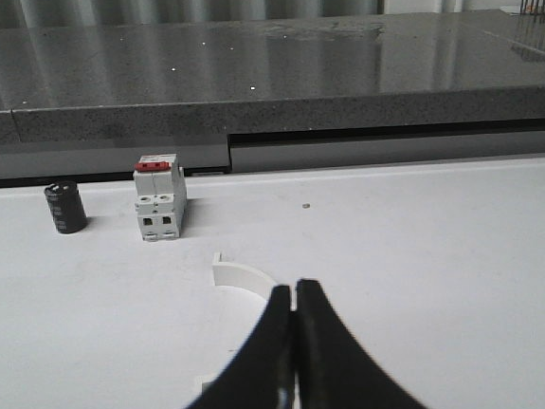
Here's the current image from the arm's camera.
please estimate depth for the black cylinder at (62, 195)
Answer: 44.3cm
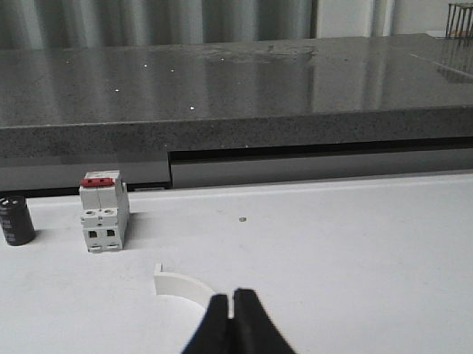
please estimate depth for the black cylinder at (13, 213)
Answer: 44.5cm
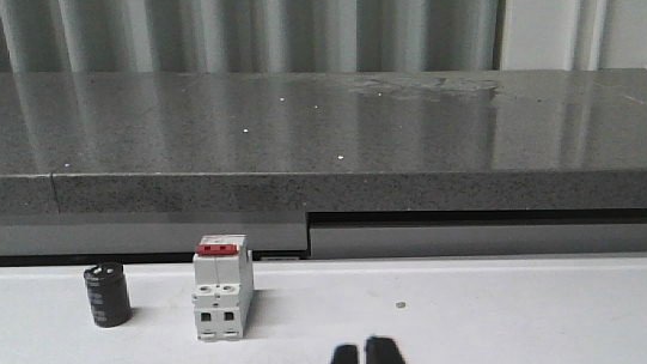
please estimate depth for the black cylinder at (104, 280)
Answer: 45.7cm
